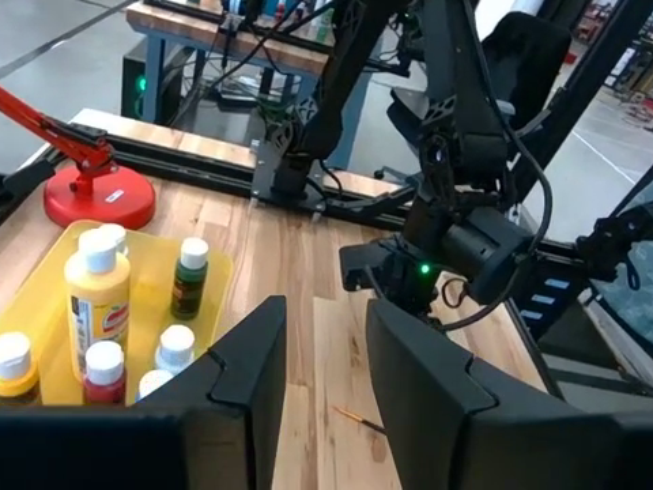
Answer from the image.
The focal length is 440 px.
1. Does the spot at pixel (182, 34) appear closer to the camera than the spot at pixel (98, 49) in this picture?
Yes.
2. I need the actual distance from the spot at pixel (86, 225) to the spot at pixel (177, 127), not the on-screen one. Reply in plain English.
Roughly 1.953 metres.
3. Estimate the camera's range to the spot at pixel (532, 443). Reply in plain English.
Close to 0.047 metres.
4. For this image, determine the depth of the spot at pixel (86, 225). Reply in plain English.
0.475 metres, roughly.
